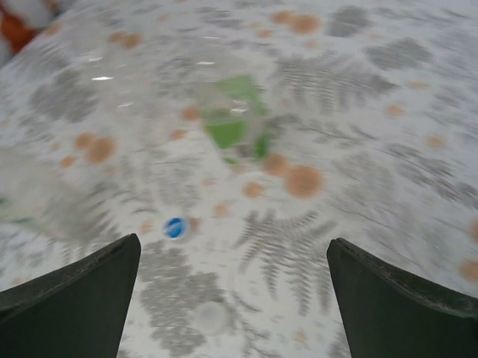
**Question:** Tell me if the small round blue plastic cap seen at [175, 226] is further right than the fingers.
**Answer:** nope

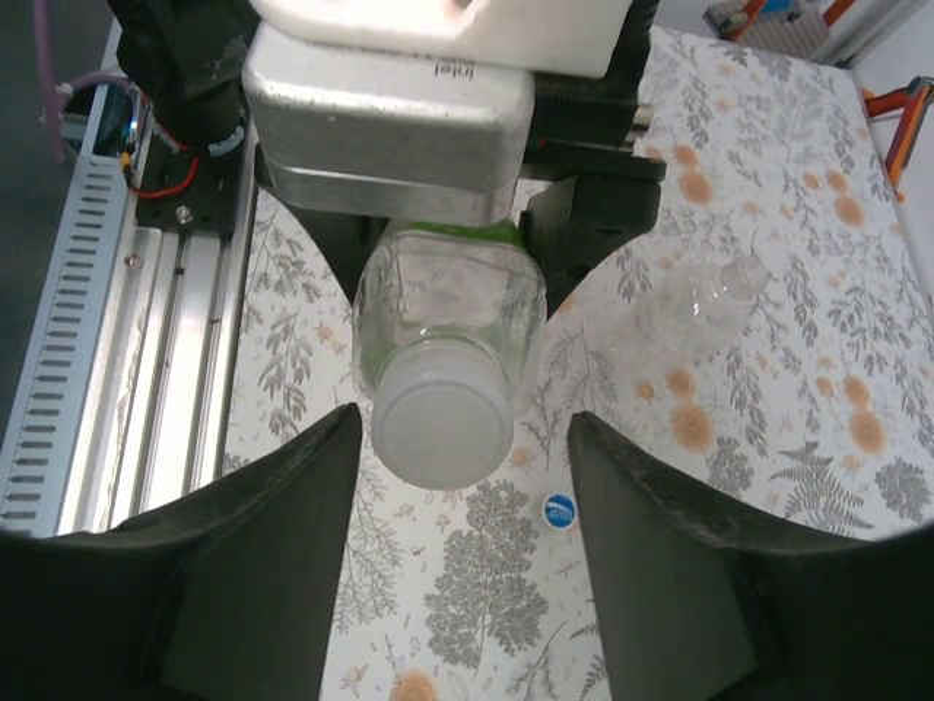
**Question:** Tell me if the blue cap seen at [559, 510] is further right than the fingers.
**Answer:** yep

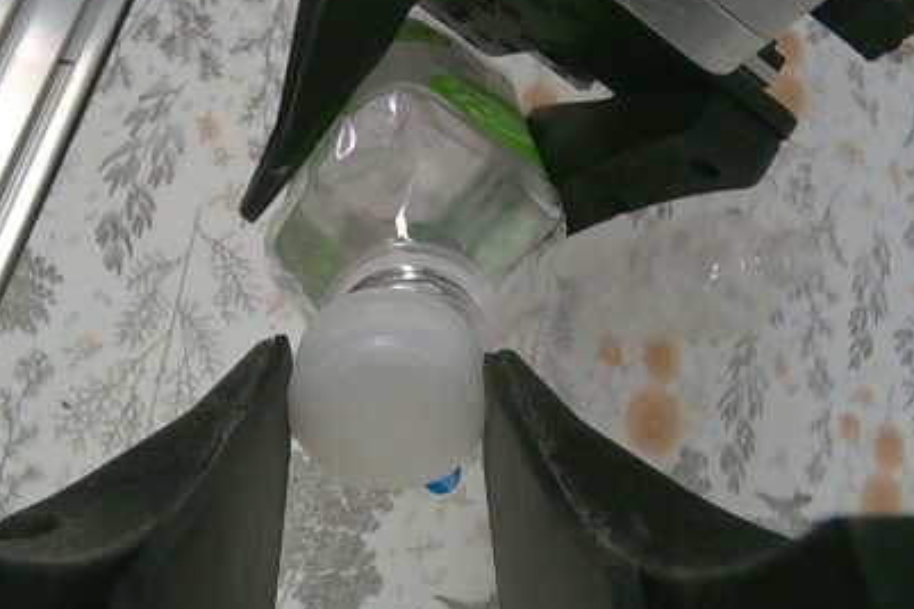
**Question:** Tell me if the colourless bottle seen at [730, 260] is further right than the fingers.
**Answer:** yep

